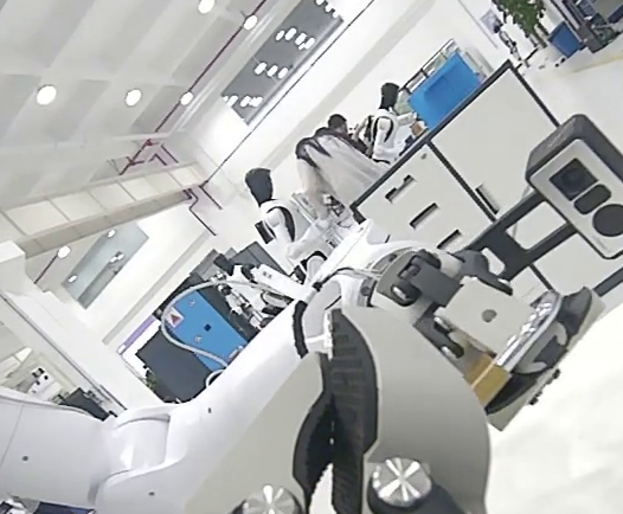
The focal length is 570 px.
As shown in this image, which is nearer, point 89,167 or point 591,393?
point 591,393

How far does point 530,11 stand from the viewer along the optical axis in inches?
221.36

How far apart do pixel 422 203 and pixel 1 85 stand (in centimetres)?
380.0

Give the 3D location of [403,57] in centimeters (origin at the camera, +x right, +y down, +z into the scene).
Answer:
(93.9, -200.8, 610.7)

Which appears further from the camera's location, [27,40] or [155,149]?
[155,149]

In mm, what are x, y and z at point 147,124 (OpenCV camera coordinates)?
(-1775, -1438, 6401)

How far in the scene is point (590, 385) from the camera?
47.7cm

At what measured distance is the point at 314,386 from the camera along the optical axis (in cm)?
11.3

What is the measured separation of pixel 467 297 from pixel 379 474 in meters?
0.147

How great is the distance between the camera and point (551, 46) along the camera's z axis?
18.937ft

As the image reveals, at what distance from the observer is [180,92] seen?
6.395 m

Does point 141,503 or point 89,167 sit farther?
point 89,167

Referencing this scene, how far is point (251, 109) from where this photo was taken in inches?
247.55

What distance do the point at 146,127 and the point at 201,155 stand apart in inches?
27.29

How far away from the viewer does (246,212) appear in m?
5.764

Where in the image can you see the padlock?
(488, 370)

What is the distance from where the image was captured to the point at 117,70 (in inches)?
219.54

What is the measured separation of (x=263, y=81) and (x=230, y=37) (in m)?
0.579
